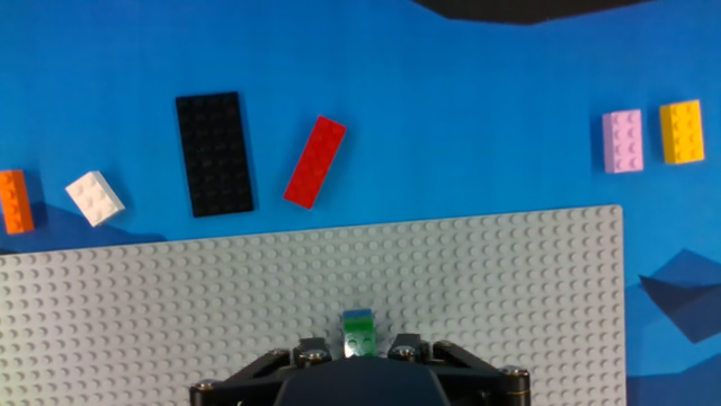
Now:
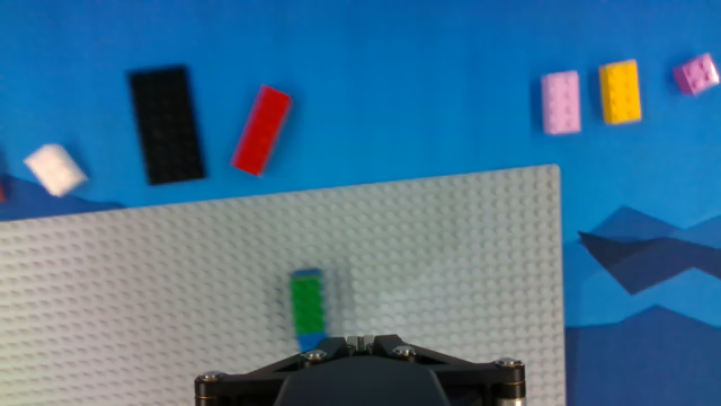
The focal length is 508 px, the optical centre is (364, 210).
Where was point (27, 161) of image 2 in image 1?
[65, 189]
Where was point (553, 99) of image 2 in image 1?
[617, 138]
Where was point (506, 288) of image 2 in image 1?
[567, 334]
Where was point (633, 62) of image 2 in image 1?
[696, 102]
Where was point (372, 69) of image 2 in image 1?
[431, 102]
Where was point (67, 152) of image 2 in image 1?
[105, 180]
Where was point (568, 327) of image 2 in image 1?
[629, 377]
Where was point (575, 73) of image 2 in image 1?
[638, 112]
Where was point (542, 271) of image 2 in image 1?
[604, 316]
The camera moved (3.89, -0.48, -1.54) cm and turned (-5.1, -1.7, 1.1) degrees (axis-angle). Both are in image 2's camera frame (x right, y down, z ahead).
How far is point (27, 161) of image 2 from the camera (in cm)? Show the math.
Same point in image 1: (65, 189)
Lens distortion: small
Corrected for the turn = (65, 189) rotated by (5.1, 1.7, -1.1) degrees = (82, 150)
Shift in x = 82 - 27 = 55 px
Pixels from centre = 82 - 364 = -282 px
Depth = (focal length * move right - pixels from centre * move ahead) / shift = (508 * 3.89 - (-282) * (-1.54)) / 55 = (1976.12 - 434.28) / 55 = 1541.84 / 55 = 28.0 cm
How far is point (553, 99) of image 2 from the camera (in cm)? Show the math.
Same point in image 1: (617, 138)
Lens distortion: small
Corrected for the turn = (617, 138) rotated by (5.1, 1.7, -1.1) degrees = (639, 84)
Shift in x = 639 - 553 = 86 px
Pixels from centre = 639 - 364 = 275 px
Depth = (focal length * move right - pixels from centre * move ahead) / shift = (508 * 3.89 - 275 * (-1.54)) / 86 = (1976.12 - (-423.5)) / 86 = 2399.62 / 86 = 27.9 cm
